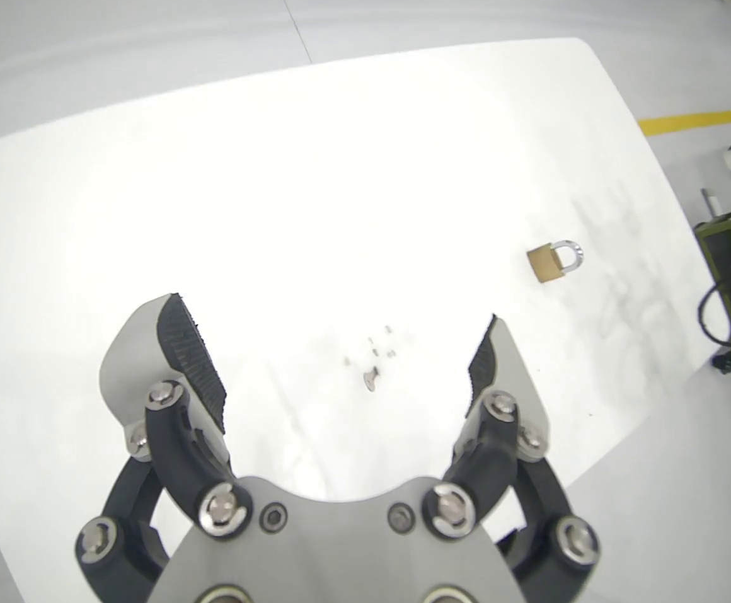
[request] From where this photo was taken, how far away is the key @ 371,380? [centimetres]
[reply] 30.9 cm
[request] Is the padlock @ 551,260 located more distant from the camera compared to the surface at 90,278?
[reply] yes
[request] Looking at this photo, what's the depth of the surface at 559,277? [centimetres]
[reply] 37.6 cm
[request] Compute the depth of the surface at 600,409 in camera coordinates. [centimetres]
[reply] 38.7 cm
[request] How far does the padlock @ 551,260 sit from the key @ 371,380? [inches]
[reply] 10.3 in
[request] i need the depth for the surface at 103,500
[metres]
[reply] 0.227 m
